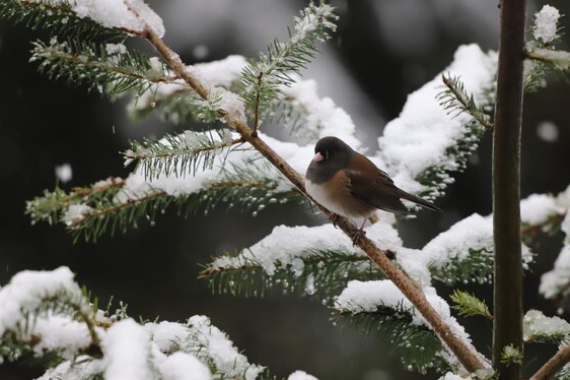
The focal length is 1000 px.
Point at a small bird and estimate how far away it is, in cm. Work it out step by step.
Location: (353, 185)
Edges: (310, 162), (440, 210)
Apparent size = √((440 - 310)² + (210 - 162)²) = 139 px
Real size ≈ 13.5 cm
Distance = focal length × real size / apparent size = 1000 × 13.5 / 139 = 97.1 cm
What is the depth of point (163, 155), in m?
0.734
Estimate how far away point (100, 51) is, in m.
0.739
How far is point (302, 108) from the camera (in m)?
0.952
